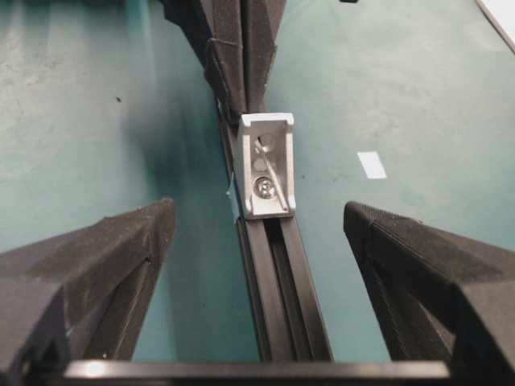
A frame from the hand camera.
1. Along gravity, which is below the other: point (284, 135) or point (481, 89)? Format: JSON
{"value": "point (481, 89)"}
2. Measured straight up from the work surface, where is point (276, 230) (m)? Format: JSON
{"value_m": 0.033}
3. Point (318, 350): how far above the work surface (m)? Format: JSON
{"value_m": 0.037}
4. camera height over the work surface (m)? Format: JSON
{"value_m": 0.186}
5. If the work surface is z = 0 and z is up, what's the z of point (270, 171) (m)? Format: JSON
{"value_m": 0.042}
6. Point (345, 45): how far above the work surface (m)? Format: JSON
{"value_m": 0.000}
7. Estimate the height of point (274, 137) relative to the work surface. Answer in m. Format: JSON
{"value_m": 0.053}
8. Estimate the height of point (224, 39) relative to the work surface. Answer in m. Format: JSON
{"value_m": 0.073}
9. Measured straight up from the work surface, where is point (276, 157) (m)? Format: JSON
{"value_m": 0.046}
